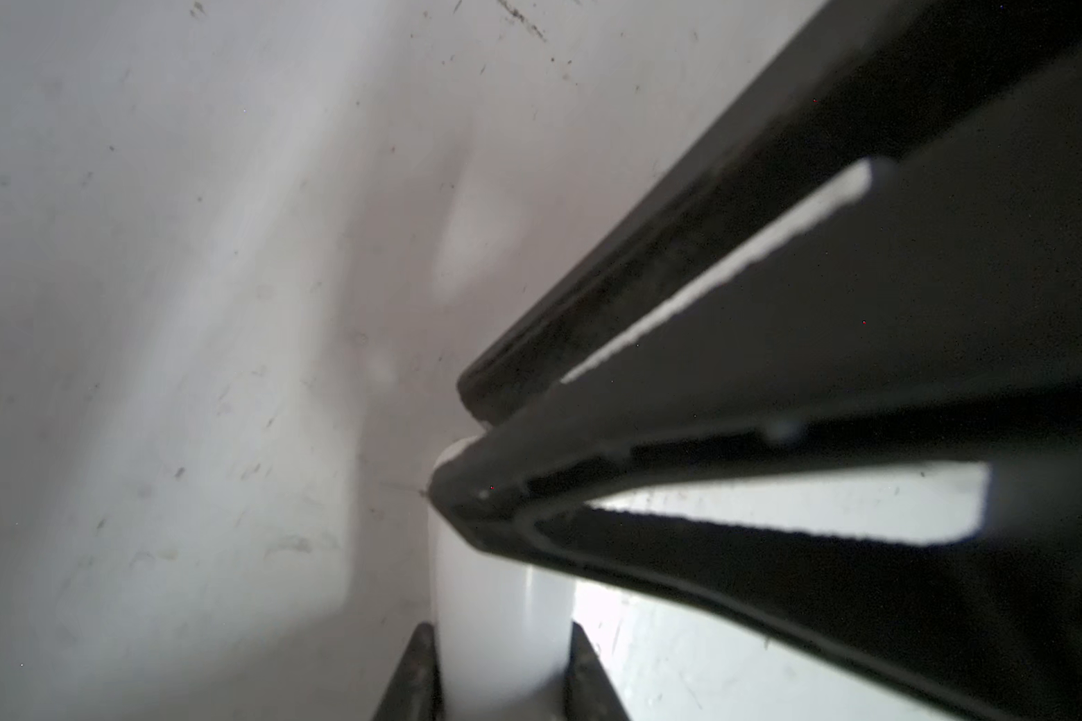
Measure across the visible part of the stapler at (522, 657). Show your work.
Physical size ≈ 2.3 cm
Edges: (437, 657), (568, 657)
Size in the image = 568 − 437 = 131 px
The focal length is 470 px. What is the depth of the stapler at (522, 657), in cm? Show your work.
Distance from the camera = focal length × physical size / size in the image = 470 × 2.3 / 131 = 8.3 cm
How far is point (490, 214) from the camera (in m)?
0.12
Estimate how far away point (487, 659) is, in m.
0.08
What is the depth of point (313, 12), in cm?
11.8
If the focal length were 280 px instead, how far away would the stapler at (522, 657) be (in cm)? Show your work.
Distance from the camera = focal length × physical size / size in the image = 280 × 2.3 / 131 = 4.9 cm
